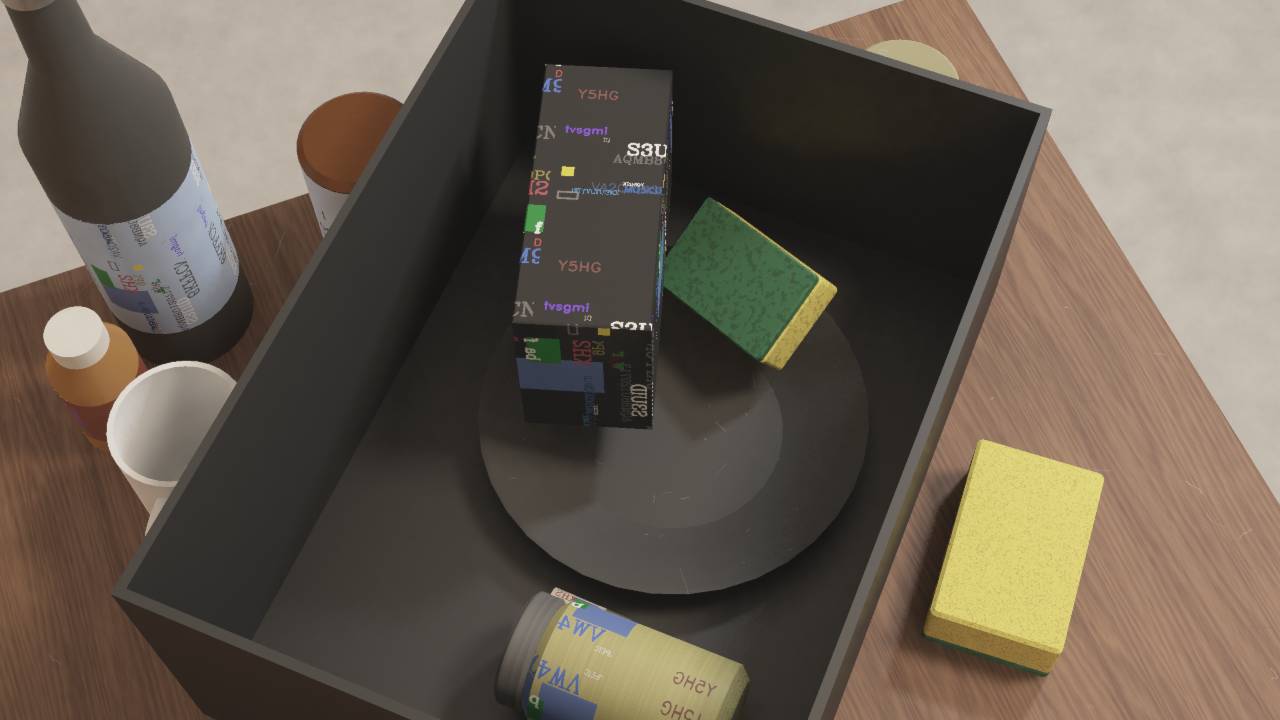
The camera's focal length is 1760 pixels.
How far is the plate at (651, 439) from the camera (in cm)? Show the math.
Physical size ≈ 20.8 cm
Opposite edges: (478, 416), (860, 468)
Apparent size = sqrt((860 - 478)^2 + (468 - 416)^2) = 386 px
Distance from the camera = focal length * physical size / apparent size = 1760 * 20.8 / 386 = 94.8 cm
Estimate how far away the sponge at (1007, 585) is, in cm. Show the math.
Physical size ≈ 10.9 cm
Opposite edges: (987, 659), (1044, 457)
Apparent size = sqrt((1044 - 987)^2 + (659 - 457)^2) = 210 px
Distance from the camera = focal length * physical size / apparent size = 1760 * 10.9 / 210 = 91.4 cm
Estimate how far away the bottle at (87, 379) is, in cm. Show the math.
Physical size ≈ 4.5 cm
Opposite edges: (61, 397), (135, 348)
Apparent size = sqrt((135 - 61)^2 + (397 - 348)^2) = 89 px
Distance from the camera = focal length * physical size / apparent size = 1760 * 4.5 / 89 = 89.0 cm
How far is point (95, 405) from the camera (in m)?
0.925
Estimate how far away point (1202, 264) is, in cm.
211.1
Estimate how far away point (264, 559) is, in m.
0.896
